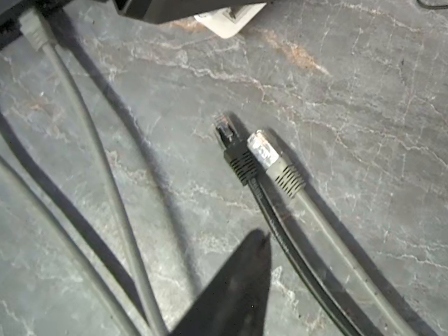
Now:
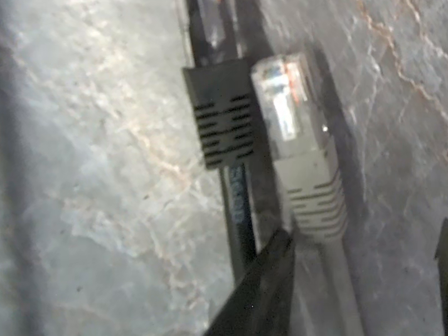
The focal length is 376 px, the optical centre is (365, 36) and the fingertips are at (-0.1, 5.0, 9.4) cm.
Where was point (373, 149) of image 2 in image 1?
[306, 154]
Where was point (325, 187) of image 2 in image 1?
[287, 169]
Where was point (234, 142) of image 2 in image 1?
[248, 168]
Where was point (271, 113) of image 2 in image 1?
[257, 152]
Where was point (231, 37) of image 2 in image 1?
[235, 135]
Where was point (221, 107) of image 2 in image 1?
[239, 158]
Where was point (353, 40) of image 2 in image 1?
[280, 118]
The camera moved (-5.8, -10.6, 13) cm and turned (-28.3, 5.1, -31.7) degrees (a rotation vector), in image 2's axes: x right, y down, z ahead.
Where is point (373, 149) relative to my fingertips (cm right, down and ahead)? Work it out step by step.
Same point in image 1: (306, 154)
Lens distortion: small
Without the rotation = (306, 154) rotated by (28.3, -5.1, 31.7) degrees = (270, -86)
Shift in y = -86 - 149 = -235 px
Pixels from centre = -86 - 36 = -122 px
Depth = (focal length × move down - pixels from centre × move ahead) / shift = (376 × (-10.6) - (-122) × 13) / (-235) = (-3985.6 - (-1586)) / (-235) = -2399.6 / (-235) = 10.2 cm
Right of the camera ≈ 0.2 cm
Down from the camera ≈ 2.9 cm
Offset = (right, down, depth) - fingertips = (0.2, 2.9, 10.2) - (-0.1, 5.0, 9.4) = (0.3, -2.1, 0.8) cm
Would closing now pinch that exact spot? no
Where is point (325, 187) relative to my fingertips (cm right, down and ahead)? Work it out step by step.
Same point in image 1: (287, 169)
Lens distortion: small
Without the rotation = (287, 169) rotated by (28.3, -5.1, 31.7) degrees = (246, -83)
Shift in y = -83 - 187 = -270 px
Pixels from centre = -83 - 36 = -119 px
Depth = (focal length × move down - pixels from centre × move ahead) / shift = (376 × (-10.6) - (-119) × 13) / (-270) = (-3985.6 - (-1547)) / (-270) = -2438.6 / (-270) = 9.0 cm
Right of the camera ≈ -1.0 cm
Down from the camera ≈ 3.4 cm
Offset = (right, down, depth) - fingertips = (-1.0, 3.4, 9.0) - (-0.1, 5.0, 9.4) = (-0.9, -1.6, -0.4) cm
Would closing now pinch that exact spot? maybe
